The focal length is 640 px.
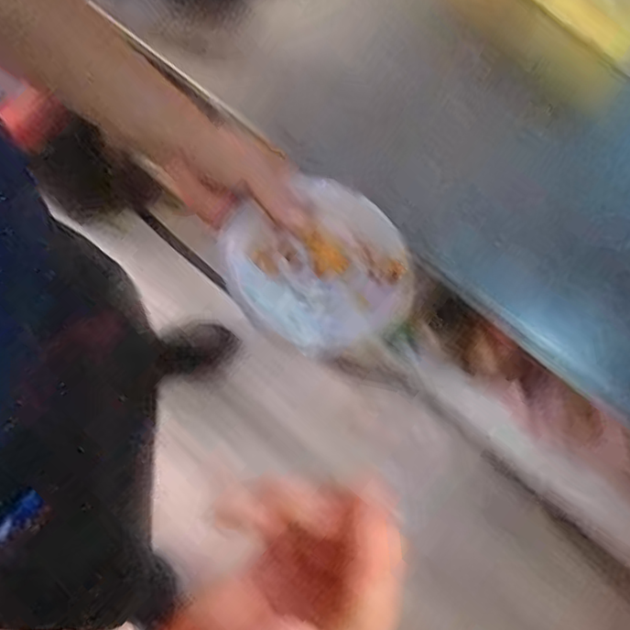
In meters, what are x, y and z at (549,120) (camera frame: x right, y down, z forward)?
(0.314, -0.260, 0.860)

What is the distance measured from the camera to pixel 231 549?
4.458 feet

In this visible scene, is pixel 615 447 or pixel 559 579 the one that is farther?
pixel 559 579

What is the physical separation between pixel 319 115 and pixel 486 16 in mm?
269

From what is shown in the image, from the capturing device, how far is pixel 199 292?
5.045 feet

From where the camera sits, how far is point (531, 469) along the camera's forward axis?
1.120 metres

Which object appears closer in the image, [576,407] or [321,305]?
[321,305]

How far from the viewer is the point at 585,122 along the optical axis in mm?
838

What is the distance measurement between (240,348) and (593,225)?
88.5cm

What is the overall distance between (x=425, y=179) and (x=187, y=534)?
89.0 cm

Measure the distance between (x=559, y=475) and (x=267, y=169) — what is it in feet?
2.681

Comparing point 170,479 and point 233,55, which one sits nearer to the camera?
point 233,55

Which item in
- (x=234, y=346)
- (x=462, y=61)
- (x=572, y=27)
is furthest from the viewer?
(x=234, y=346)

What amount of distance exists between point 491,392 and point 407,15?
2.066 feet

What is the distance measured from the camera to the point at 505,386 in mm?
1119

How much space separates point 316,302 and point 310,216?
0.074 meters

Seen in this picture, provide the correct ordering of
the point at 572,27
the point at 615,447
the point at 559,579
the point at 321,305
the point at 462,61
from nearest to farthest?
the point at 321,305, the point at 572,27, the point at 462,61, the point at 615,447, the point at 559,579

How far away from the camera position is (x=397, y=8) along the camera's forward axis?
0.914 meters

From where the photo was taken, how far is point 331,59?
37.08 inches

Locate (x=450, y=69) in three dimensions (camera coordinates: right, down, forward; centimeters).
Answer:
(19.2, -34.7, 90.9)

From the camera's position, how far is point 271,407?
1500 millimetres

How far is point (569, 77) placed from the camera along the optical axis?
836 millimetres

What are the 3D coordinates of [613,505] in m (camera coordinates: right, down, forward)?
(0.486, 0.309, 1.046)
